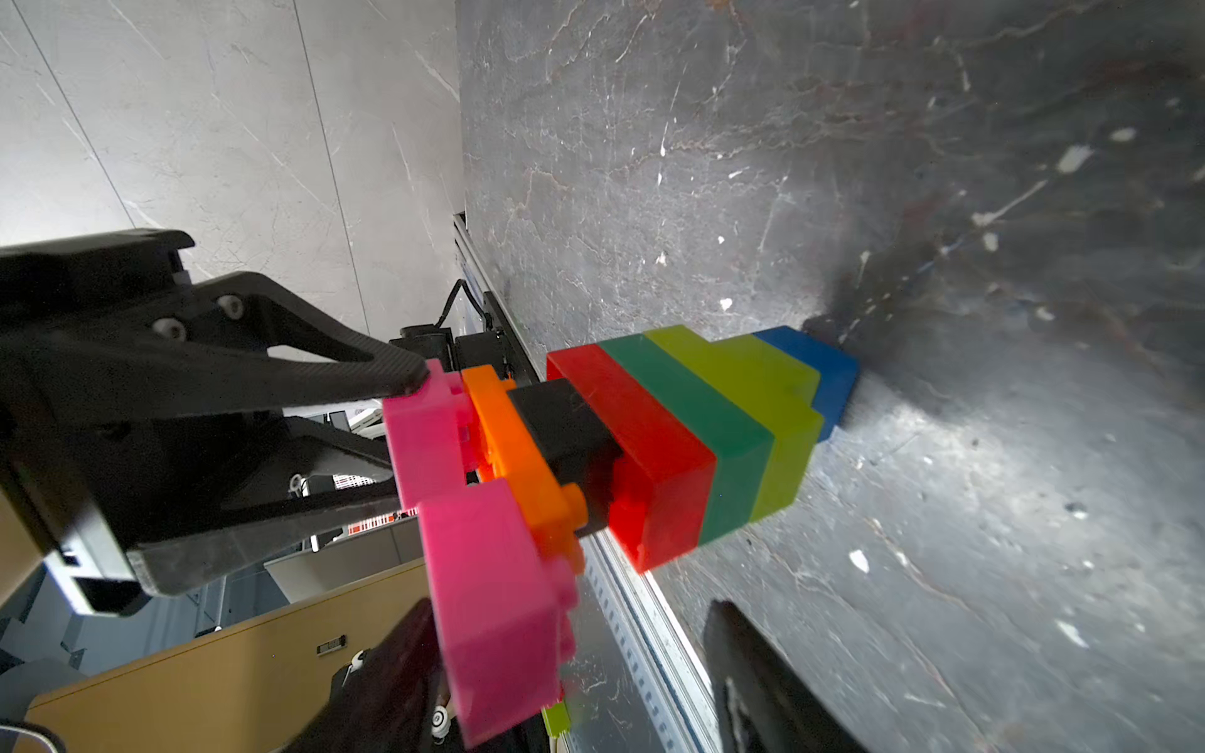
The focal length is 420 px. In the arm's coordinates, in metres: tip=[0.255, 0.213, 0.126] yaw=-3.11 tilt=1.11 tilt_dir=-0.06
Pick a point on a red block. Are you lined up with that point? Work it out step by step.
Red block: at (678, 443)
Going straight down, the gripper lands at: (900, 474)
Gap right in the picture ≈ -0.019 m
Gap up in the picture ≈ 0.022 m
Picture right, in the arm's axes = (cos(yaw), sin(yaw)) = (cos(-3.11), sin(-3.11)) = (-1.000, -0.032)
Picture up, in the arm's axes = (-sin(yaw), cos(yaw)) = (0.032, -1.000)
Move = gap right × picture right + gap up × picture up = -0.019 × (-1.000, -0.032) + 0.022 × (0.032, -1.000) = (0.020, -0.021) m
New position = tip + move = (0.255, 0.213) + (0.020, -0.021) = (0.275, 0.192) m
Length of the move = √(0.020² + (-0.021)²) = 0.029 m
Lined up (within 0.02 m)? 0.029 ≥ 0.02, so no
